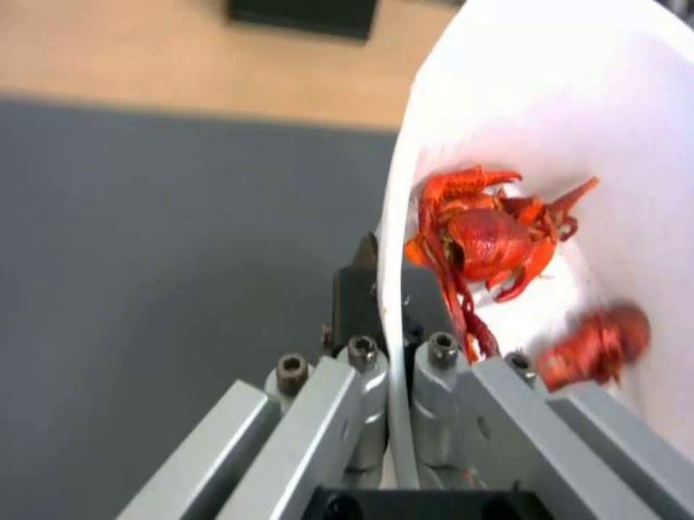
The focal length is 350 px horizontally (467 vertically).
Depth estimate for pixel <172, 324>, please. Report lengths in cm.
Along the camera's viewing axis, pixel <172, 324> is 27.8 cm out.
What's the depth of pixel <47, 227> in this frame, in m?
The range from the camera to pixel <47, 227> is 0.283 m.
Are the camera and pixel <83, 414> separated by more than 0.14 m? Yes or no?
Yes.
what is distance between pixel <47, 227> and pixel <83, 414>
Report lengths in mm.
distance from pixel <47, 227> to pixel <83, 414> is roughly 127 mm
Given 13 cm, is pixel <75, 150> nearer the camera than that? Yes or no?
No.
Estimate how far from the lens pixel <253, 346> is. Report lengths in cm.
The range from the camera to pixel <253, 346> is 28.8 cm.
